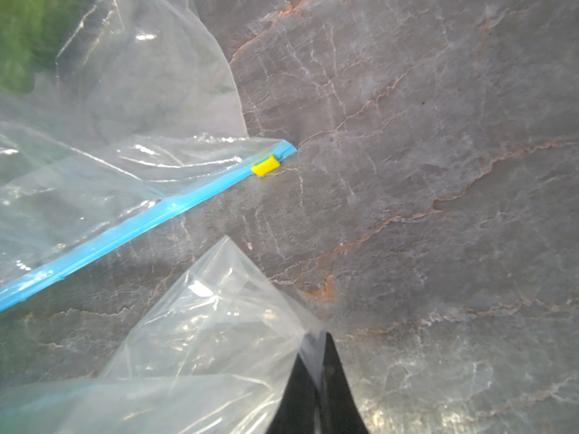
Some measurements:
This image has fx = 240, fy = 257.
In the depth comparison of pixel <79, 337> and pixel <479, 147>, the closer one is pixel <479, 147>.
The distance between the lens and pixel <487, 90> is 4.0 inches.
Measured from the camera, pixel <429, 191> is 4.3 inches away.
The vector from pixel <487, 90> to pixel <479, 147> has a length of 1.0 inches.
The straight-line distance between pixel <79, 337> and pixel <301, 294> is 6.3 inches.
